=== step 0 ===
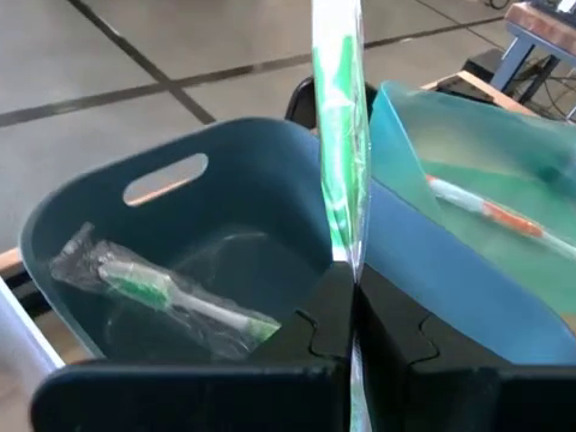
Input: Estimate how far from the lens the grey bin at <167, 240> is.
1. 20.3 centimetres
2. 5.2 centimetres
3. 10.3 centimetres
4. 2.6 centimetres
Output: 1
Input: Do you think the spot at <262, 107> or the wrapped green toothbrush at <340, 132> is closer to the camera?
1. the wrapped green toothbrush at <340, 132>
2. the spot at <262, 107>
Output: 1
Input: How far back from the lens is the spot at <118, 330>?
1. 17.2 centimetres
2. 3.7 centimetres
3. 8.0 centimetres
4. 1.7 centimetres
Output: 1
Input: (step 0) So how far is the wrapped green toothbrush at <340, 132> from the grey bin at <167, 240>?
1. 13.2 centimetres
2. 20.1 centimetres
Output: 1
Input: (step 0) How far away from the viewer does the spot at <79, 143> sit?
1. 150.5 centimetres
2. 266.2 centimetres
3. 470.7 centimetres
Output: 1
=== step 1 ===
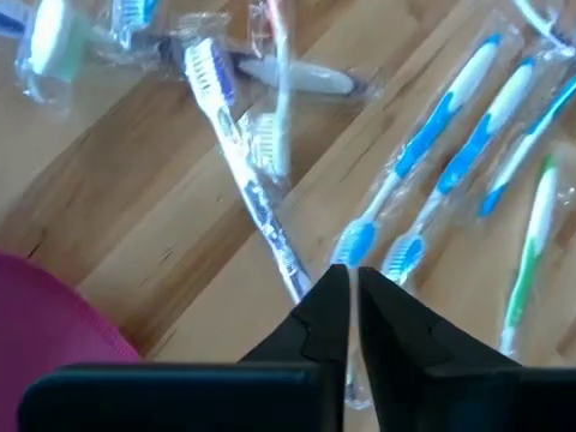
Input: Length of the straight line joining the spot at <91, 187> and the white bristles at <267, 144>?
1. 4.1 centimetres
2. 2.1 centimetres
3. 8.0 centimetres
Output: 3
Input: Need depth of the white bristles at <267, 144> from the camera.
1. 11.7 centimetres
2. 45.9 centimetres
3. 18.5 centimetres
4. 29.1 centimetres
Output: 3
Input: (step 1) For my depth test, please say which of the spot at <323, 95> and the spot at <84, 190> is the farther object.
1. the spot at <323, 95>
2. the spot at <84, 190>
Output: 1
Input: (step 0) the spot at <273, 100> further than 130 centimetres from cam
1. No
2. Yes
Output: 2
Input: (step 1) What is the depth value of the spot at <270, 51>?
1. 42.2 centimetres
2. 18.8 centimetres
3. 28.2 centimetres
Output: 2
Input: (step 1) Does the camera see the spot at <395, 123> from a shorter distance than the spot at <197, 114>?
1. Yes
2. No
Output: 2
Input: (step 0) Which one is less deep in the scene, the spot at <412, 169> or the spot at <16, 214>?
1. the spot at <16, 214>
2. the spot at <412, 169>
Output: 2
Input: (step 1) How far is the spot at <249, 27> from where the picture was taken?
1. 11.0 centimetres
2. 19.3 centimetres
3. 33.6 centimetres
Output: 2
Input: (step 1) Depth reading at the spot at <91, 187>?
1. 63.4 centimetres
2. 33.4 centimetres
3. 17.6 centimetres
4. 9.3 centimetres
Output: 3
